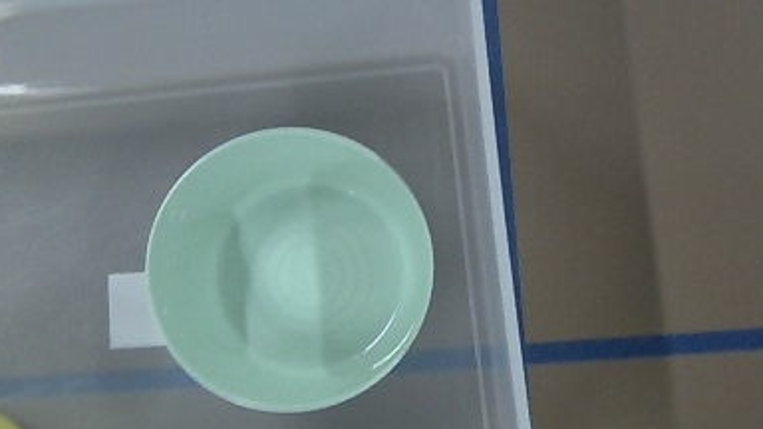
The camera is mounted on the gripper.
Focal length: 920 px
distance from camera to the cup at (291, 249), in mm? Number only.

431

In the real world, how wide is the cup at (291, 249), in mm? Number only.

121

